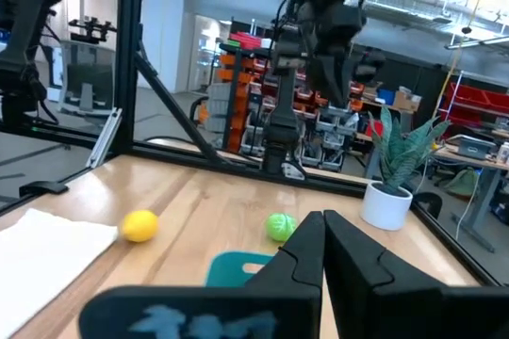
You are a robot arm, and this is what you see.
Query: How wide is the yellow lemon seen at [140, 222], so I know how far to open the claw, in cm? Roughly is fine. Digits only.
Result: 4
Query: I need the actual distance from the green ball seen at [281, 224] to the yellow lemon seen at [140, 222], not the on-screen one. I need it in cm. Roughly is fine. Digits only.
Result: 19
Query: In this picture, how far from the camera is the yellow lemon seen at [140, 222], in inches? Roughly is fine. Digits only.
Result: 15
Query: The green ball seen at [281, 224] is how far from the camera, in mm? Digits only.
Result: 456
